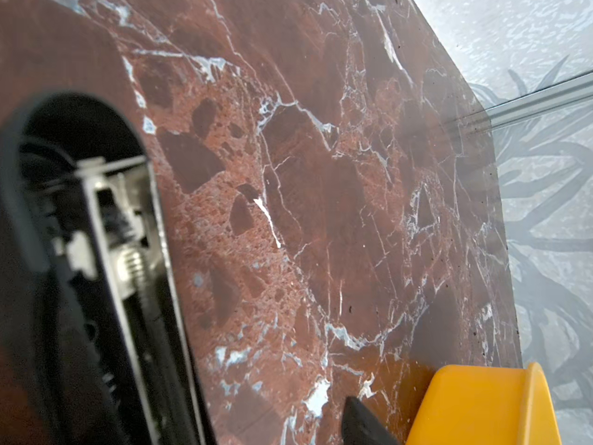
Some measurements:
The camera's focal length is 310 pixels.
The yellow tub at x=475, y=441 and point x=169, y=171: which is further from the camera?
the yellow tub at x=475, y=441

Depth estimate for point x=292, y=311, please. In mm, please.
161 millimeters

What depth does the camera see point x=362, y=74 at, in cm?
27.0 centimeters

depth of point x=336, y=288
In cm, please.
19.7 centimeters

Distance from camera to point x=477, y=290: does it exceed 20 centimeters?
yep

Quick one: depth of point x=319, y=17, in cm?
22.9 centimeters

